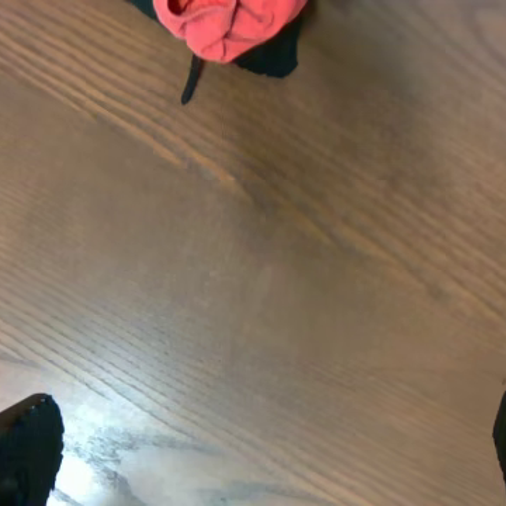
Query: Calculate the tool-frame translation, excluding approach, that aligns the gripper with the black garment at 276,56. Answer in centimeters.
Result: 0.5 centimeters right; 5.3 centimeters up
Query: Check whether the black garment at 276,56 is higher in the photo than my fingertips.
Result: yes
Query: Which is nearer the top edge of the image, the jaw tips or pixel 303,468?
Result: the jaw tips
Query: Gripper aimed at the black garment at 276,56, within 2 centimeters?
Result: no
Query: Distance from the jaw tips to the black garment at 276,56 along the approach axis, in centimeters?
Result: 33.5 centimeters
